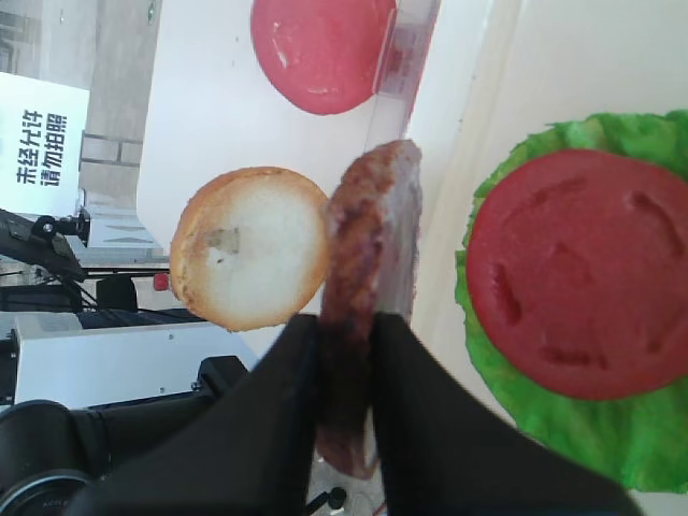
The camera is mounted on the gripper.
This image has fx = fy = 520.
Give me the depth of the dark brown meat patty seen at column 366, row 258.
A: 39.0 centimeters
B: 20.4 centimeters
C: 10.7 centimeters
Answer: C
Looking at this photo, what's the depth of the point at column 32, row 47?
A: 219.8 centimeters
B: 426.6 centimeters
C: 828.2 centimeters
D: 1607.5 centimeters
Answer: B
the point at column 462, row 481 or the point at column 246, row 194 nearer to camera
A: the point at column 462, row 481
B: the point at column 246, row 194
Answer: A
